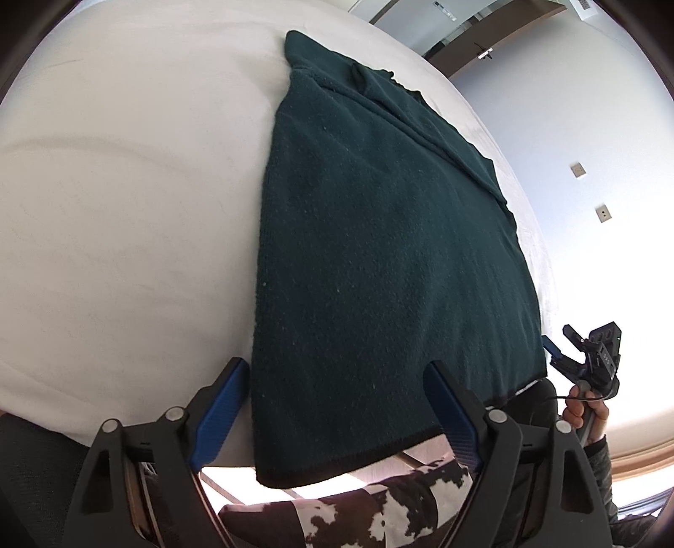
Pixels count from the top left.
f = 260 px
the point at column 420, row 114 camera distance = 319 mm
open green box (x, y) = Not in view
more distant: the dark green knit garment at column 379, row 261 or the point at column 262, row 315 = The dark green knit garment at column 379, row 261
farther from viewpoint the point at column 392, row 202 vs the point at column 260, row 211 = The point at column 392, row 202
